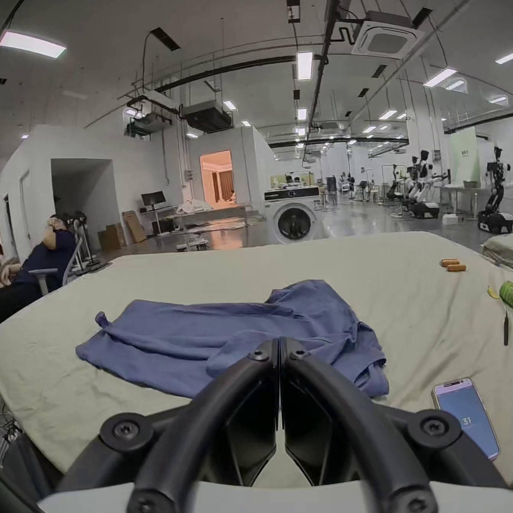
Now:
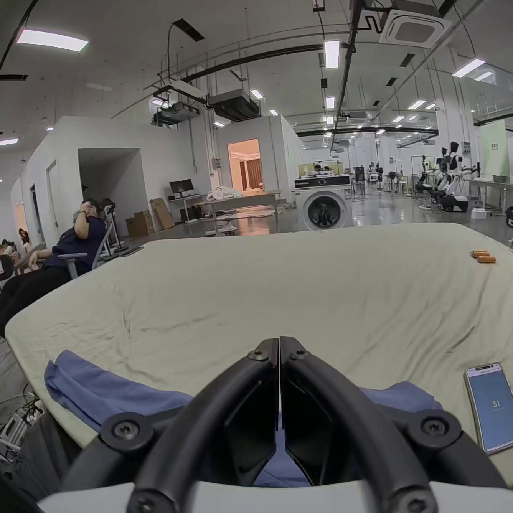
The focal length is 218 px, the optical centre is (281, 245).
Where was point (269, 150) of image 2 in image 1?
[241, 162]
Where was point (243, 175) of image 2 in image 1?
[215, 187]
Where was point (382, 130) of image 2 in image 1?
[353, 140]
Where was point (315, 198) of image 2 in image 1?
[285, 210]
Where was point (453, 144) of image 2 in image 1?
[423, 152]
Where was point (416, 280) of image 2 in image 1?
[384, 292]
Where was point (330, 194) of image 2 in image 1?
[299, 206]
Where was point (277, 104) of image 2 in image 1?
[250, 116]
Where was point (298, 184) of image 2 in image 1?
[267, 196]
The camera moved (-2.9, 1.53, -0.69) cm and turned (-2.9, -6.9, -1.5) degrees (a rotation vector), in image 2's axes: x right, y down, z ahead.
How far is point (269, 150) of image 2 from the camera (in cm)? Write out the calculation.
In image 1: (241, 162)
Lens distortion: too large to triangulate
Depth ~ 680.0 cm
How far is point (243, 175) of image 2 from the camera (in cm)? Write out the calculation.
In image 1: (215, 187)
Lens distortion: small
Corrected for the turn = (215, 187) rotated by (2.9, 6.9, 1.5) degrees = (244, 175)
Parallax in x = 244 - 243 = 1 px, too small to triangulate
Depth ~ 752.1 cm
